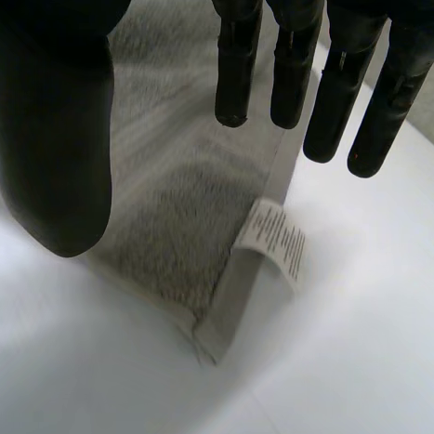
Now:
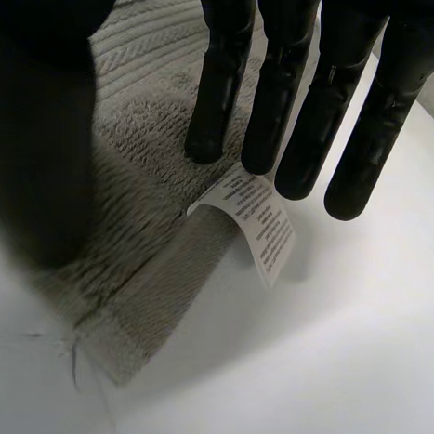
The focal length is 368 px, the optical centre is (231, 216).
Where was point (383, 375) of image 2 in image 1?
[389, 342]
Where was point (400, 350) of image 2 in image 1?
[398, 323]
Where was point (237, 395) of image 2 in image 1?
[304, 368]
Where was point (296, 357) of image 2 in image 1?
[333, 339]
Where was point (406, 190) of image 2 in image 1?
[385, 193]
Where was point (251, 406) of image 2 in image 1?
[314, 374]
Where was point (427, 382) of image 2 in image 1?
[419, 342]
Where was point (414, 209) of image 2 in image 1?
[393, 210]
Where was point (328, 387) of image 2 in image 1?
[356, 355]
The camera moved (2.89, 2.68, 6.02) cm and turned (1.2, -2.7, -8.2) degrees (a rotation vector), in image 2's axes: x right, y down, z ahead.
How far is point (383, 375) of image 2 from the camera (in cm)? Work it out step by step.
In image 1: (389, 342)
Lens distortion: small
With the camera's turn undone = (389, 342) rotated by (-1.2, 2.7, 8.2) degrees = (390, 377)
Shift in x = 390 - 383 = 7 px, too small to triangulate
Depth by eye: about 13.8 cm
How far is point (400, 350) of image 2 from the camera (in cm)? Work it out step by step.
In image 1: (398, 323)
Lens distortion: small
With the camera's turn undone = (398, 323) rotated by (-1.2, 2.7, 8.2) degrees = (402, 359)
Shift in y = 359 - 350 = 9 px, too small to triangulate
Depth by eye: about 15.2 cm
